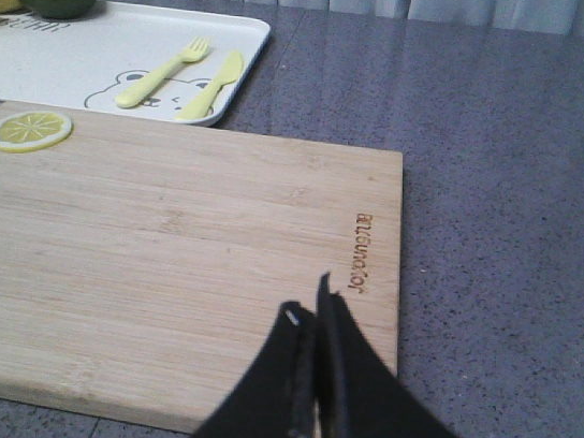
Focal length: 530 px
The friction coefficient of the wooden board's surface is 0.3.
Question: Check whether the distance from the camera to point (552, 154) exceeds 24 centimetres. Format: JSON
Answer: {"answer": true}

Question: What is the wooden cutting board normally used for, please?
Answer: Chopping and slicing food

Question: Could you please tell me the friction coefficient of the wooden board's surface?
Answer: The friction coefficient of the wooden board's surface is 0.3.

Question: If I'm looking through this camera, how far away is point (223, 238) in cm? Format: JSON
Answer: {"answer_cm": 32.3}

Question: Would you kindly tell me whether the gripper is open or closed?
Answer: The gripper appears to be closed.

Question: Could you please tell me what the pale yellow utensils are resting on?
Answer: A white tray

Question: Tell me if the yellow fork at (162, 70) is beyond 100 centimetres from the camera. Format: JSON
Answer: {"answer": false}

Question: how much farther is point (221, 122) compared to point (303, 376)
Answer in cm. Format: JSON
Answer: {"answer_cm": 38.1}

